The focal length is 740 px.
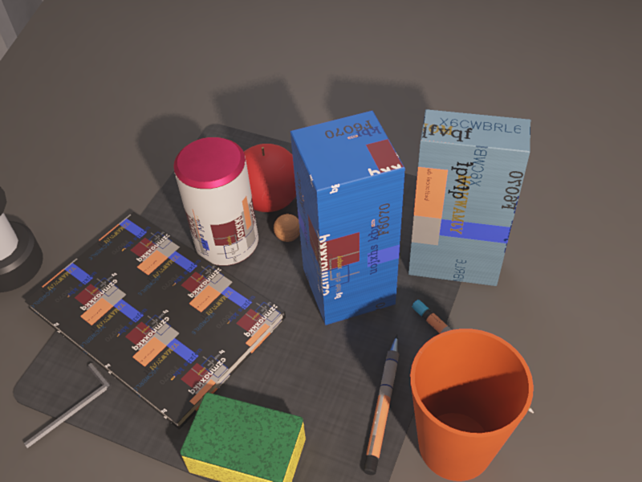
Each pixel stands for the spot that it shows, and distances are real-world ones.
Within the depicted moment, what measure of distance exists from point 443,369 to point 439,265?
147 mm

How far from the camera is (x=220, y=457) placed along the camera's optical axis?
1.921 feet

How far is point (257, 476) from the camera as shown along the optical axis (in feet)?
1.897

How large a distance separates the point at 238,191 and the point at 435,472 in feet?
0.984

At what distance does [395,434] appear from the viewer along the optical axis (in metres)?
0.635

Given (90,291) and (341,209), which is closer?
(341,209)

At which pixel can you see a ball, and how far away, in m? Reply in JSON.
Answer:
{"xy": [286, 227], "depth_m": 0.751}

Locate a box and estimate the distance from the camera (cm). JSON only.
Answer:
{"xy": [467, 194], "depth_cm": 63.5}

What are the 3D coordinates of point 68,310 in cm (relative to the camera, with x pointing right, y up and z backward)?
(-24.2, -6.7, -71.3)

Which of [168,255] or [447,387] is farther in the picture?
[168,255]

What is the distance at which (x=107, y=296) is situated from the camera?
722 millimetres

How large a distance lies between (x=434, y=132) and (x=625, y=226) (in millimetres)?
290

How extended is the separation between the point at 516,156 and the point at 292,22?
0.525m

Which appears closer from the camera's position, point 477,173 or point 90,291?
point 477,173

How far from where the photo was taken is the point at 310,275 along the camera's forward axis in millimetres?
709

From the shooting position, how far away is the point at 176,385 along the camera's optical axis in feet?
2.160

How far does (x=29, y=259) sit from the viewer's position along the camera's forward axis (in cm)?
74.0

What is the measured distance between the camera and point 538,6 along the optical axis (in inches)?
40.18

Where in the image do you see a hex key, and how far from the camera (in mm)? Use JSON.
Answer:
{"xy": [75, 408], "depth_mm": 656}

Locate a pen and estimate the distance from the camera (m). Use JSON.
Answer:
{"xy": [381, 410], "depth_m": 0.637}

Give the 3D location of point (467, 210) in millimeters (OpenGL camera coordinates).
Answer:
(128, 26, -651)
